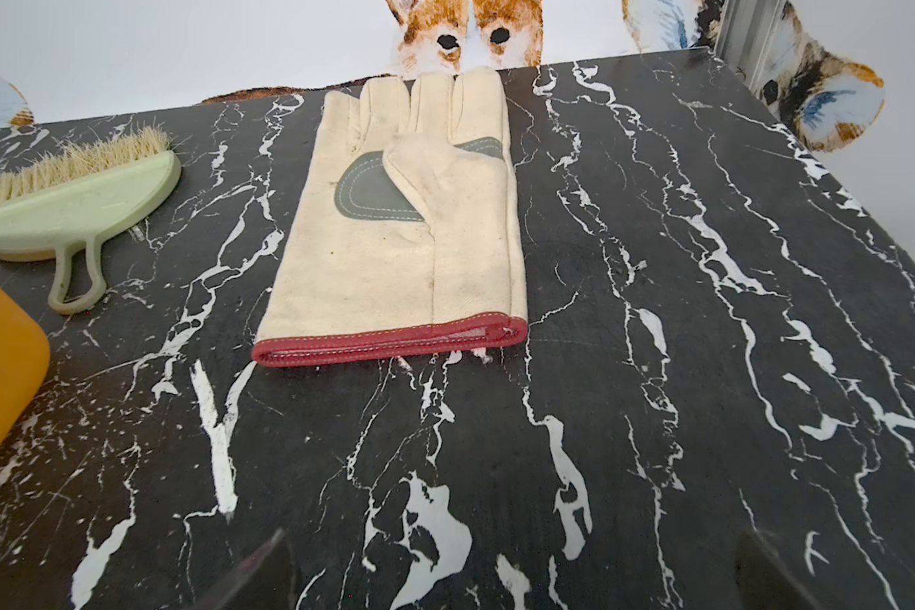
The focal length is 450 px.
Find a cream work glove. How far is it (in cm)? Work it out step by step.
Pixel: (406, 230)
Edge pixels: (295, 218), (517, 208)
Apparent span = √((517 − 295)² + (218 − 208)²) = 222 px
Actual span ≈ 13.1 cm
Distance = focal length × actual span ÷ apparent span = 450 × 13.1 ÷ 222 = 26.6 cm
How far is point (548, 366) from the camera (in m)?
0.208
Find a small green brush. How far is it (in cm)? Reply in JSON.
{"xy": [74, 210], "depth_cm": 28.3}
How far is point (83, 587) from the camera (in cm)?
15.9
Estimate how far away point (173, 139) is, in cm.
34.6
